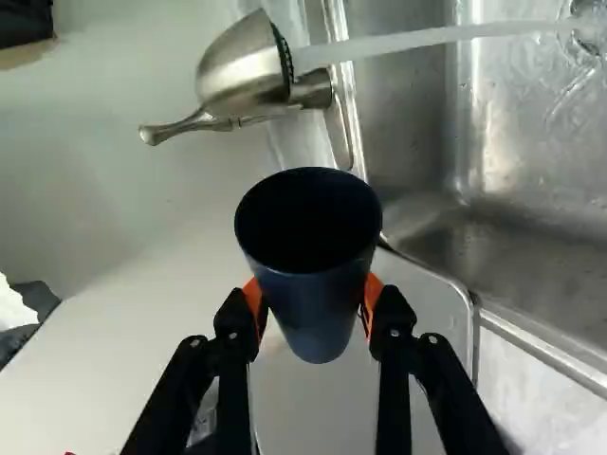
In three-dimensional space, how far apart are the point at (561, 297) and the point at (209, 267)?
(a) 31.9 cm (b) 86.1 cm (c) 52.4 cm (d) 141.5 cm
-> (c) 52.4 cm
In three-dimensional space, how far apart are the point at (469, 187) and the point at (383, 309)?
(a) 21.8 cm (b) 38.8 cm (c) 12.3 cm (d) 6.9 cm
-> (b) 38.8 cm
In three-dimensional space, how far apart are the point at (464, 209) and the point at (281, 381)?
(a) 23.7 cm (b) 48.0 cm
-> (b) 48.0 cm
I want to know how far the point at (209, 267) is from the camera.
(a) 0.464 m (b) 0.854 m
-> (a) 0.464 m
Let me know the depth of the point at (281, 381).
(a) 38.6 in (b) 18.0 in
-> (b) 18.0 in
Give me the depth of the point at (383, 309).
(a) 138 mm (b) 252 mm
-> (a) 138 mm
